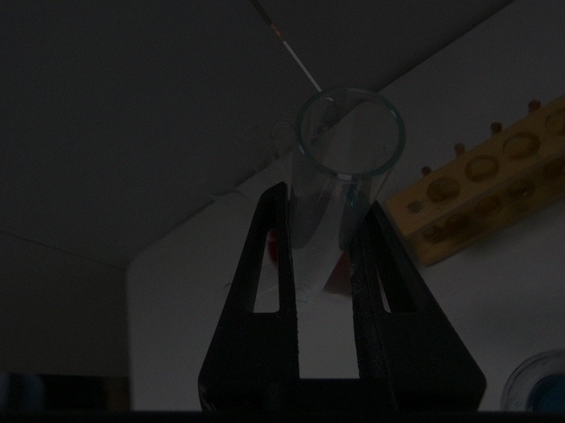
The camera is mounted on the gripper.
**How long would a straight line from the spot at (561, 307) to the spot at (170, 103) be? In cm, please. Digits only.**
39.8

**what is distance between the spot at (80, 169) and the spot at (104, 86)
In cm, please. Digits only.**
11.7

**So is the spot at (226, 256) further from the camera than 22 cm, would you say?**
Yes.

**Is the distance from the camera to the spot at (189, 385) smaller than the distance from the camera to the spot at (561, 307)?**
No.

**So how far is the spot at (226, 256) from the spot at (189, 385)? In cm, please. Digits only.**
15.8

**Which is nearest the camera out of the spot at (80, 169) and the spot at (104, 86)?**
spot at (104, 86)

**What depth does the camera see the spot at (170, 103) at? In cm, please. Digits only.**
40.2

